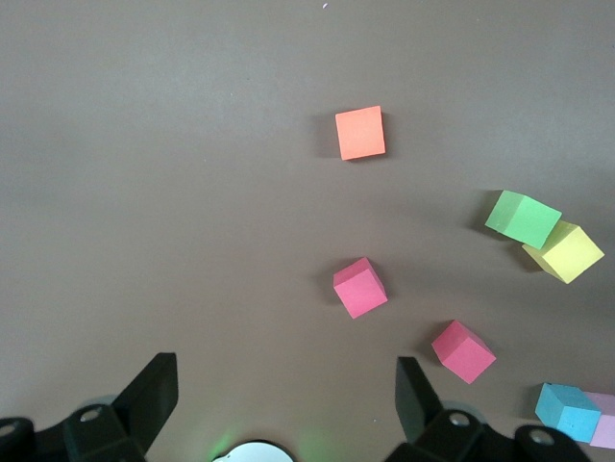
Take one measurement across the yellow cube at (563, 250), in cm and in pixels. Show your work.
True size ≈ 6.7 cm
Opposite edges: (550, 235), (582, 272)
Apparent size = √((582 - 550)² + (272 - 235)²) = 49 px
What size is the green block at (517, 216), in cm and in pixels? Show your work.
True size ≈ 8.1 cm
Opposite edges: (495, 206), (549, 231)
Apparent size = √((549 - 495)² + (231 - 206)²) = 60 px
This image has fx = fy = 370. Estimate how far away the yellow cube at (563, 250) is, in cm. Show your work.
Depth = focal length × true size / apparent size = 370 × 6.7 / 49 = 50.6 cm
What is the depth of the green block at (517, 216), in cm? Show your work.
Depth = focal length × true size / apparent size = 370 × 8.1 / 60 = 50.0 cm
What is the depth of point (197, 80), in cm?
55.2
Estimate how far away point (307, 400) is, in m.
0.676
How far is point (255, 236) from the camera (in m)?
0.606
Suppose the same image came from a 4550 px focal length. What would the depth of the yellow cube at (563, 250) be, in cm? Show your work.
Depth = focal length × true size / apparent size = 4550 × 6.7 / 49 = 622.1 cm
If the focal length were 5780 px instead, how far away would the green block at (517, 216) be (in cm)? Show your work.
Depth = focal length × true size / apparent size = 5780 × 8.1 / 60 = 780.3 cm
